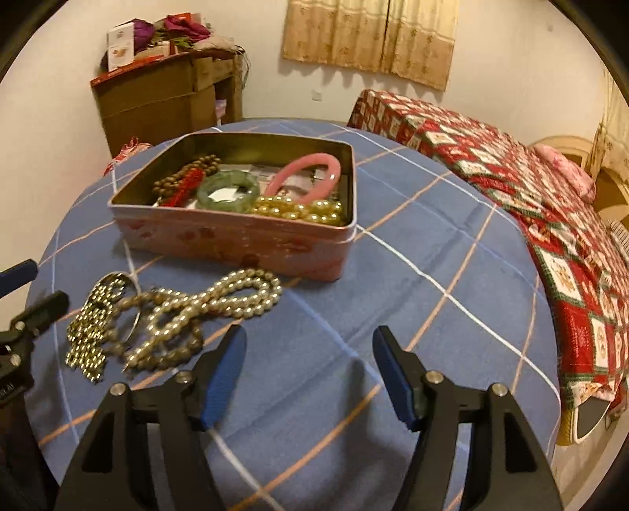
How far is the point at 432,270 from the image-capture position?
0.186 metres

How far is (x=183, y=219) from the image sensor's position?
146 millimetres

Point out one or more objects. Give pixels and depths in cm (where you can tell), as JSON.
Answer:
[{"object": "round table", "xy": [433, 256], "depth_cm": 19.7}, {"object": "pink bangle", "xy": [311, 173]}, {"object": "gold bead chain", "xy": [89, 330]}, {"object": "red quilt", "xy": [511, 177]}, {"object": "pearl necklace", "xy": [220, 303]}, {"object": "green bangle", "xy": [228, 191]}]

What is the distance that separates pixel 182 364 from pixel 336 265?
0.118 meters

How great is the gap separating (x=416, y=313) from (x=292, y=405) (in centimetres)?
10.6

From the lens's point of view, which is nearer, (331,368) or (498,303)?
(331,368)

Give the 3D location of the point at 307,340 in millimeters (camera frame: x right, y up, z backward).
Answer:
(0, -44, -142)

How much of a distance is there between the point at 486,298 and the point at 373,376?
129 millimetres

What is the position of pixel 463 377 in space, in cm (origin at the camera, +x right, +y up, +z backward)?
(10.5, -7.3, -12.5)

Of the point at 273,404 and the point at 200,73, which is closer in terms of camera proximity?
the point at 273,404

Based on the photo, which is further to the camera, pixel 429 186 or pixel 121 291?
pixel 429 186

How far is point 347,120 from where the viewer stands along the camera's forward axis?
2007 mm

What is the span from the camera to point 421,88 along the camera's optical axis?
64.60 inches

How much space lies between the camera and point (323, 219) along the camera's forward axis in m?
0.165

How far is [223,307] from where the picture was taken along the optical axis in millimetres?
145

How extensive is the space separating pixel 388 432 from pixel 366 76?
95.31 inches

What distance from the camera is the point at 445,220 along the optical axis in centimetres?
23.3

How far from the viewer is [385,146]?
13.54 inches
